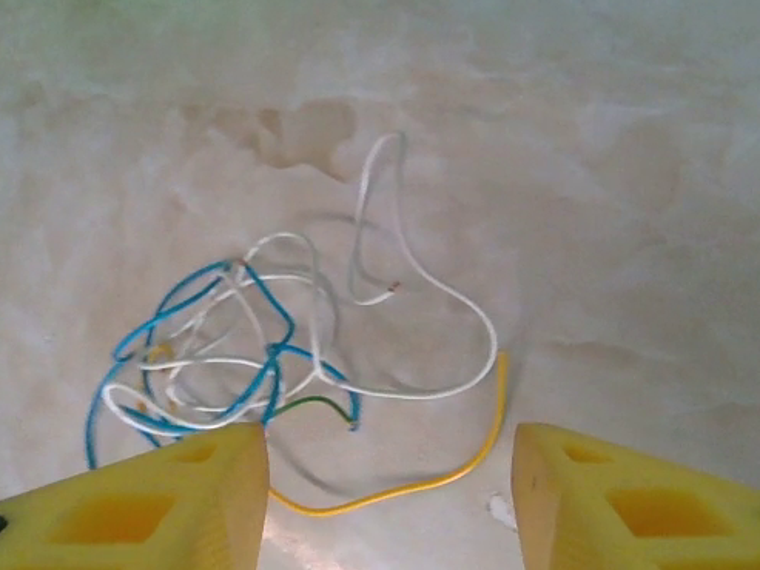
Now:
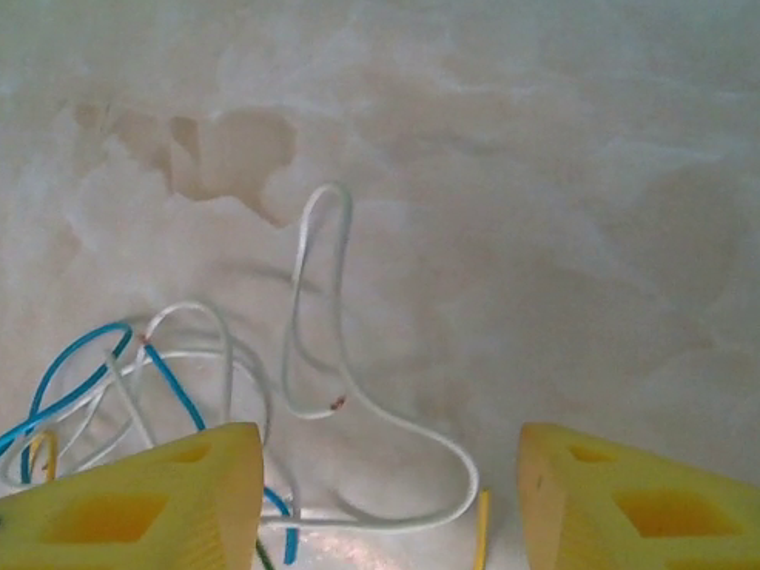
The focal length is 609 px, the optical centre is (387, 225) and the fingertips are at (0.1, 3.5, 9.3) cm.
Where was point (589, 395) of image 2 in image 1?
[578, 283]
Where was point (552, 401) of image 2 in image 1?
[552, 291]
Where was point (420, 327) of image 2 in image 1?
[453, 246]
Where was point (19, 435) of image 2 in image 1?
[138, 349]
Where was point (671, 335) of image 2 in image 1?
[635, 236]
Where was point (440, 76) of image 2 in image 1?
[465, 68]
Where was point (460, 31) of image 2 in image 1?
[479, 36]
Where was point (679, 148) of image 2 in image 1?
[637, 107]
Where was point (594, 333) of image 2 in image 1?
[580, 240]
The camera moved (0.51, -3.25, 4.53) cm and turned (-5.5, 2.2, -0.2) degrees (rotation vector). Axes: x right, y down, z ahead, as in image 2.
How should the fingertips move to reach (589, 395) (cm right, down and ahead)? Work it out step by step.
Same point in image 1: (578, 283)
Lens distortion: small
Corrected for the turn = (578, 283) rotated by (5.5, -2.2, 0.2) degrees = (552, 225)
Disparity in y = 225 - 395 = -170 px
Pixels from centre = 225 - 225 = 0 px
Depth = (focal length × move down - pixels from centre × move ahead) / disparity = (609 × (-3.25) - 0 × 4.53) / (-170) = (-1979.25 - 0) / (-170) = -1979.25 / (-170) = 11.6 cm
Right of the camera = (x - centre x) × depth / focal length = (589 - 387) × 11.6 / 609 = 3.8 cm
Down from the camera = (y - centre y) × depth / focal length = (395 - 225) × 11.6 / 609 = 3.2 cm
From the fingertips = (right, down, depth) - fingertips = (3.8, 3.2, 11.6) - (0.1, 3.5, 9.3) = (3.7, -0.3, 2.3) cm
Between the fingers? no
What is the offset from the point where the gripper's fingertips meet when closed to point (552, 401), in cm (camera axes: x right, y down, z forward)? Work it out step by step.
Same point in image 1: (552, 291)
Lens distortion: small
Corrected for the turn = (552, 291) rotated by (5.5, -2.2, 0.2) degrees = (526, 232)
Disparity in y = 232 - 401 = -169 px
Pixels from centre = 232 - 225 = 7 px
Depth = (focal length × move down - pixels from centre × move ahead) / disparity = (609 × (-3.25) - 7 × 4.53) / (-169) = (-1979.25 - 31.71) / (-169) = -2010.96 / (-169) = 11.9 cm
Right of the camera = (x - centre x) × depth / focal length = (552 - 387) × 11.9 / 609 = 3.2 cm
Down from the camera = (y - centre y) × depth / focal length = (401 - 225) × 11.9 / 609 = 3.4 cm
From the fingertips = (right, down, depth) - fingertips = (3.2, 3.4, 11.9) - (0.1, 3.5, 9.3) = (3.1, -0.1, 2.6) cm
Between the fingers? no
